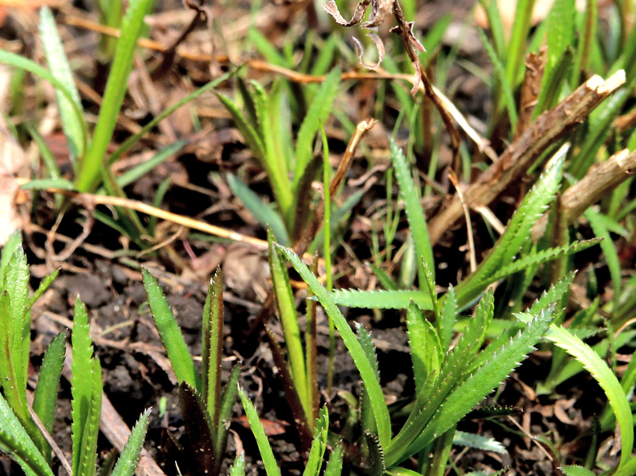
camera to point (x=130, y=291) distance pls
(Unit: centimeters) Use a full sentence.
Looking through the camera, point (x=130, y=291) is about 37.4 centimetres away.
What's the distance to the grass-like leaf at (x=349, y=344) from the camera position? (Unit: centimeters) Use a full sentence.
The camera sees the grass-like leaf at (x=349, y=344) at a depth of 29.9 centimetres.
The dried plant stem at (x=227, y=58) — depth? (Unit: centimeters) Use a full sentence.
Measured from the camera, the dried plant stem at (x=227, y=58) is 42.0 centimetres away.
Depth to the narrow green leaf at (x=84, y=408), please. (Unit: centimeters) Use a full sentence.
The narrow green leaf at (x=84, y=408) is at a depth of 30.4 centimetres.
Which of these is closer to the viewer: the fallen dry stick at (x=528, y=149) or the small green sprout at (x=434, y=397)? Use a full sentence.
Comparing the fallen dry stick at (x=528, y=149) with the small green sprout at (x=434, y=397), the nearer to the camera is the small green sprout.
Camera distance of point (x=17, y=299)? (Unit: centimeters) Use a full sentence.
In this image, the depth of point (x=17, y=299) is roughly 30.7 centimetres.
